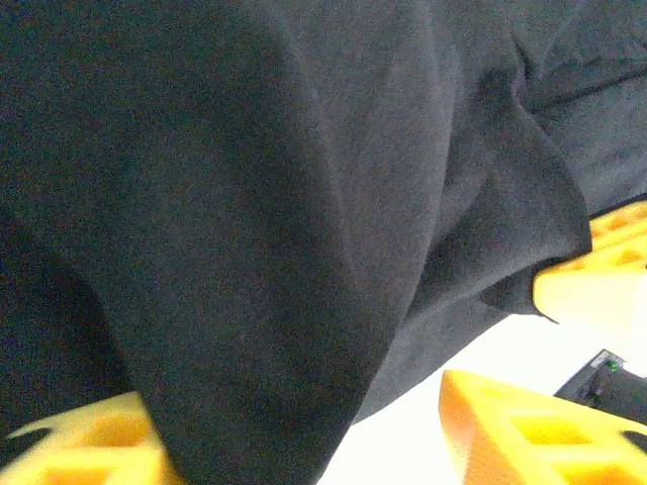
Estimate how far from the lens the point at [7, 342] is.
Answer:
Close to 8.3 cm.
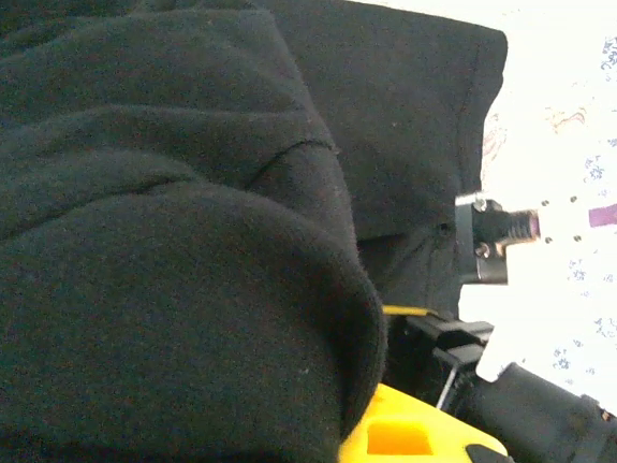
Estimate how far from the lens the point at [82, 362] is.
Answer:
Close to 4.6 cm.
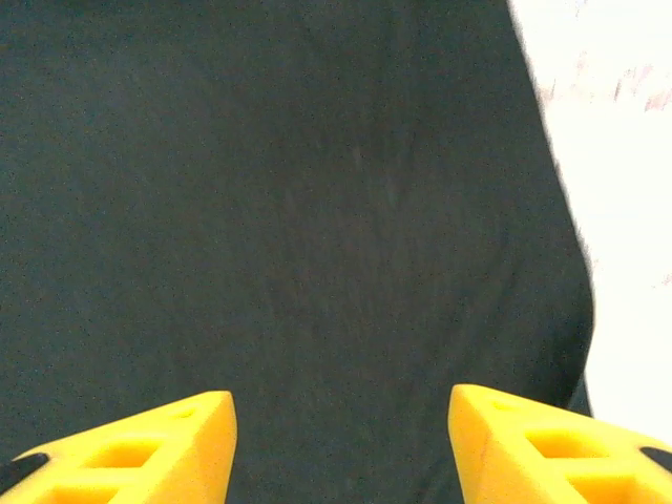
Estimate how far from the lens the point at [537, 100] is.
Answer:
Close to 22.8 cm.
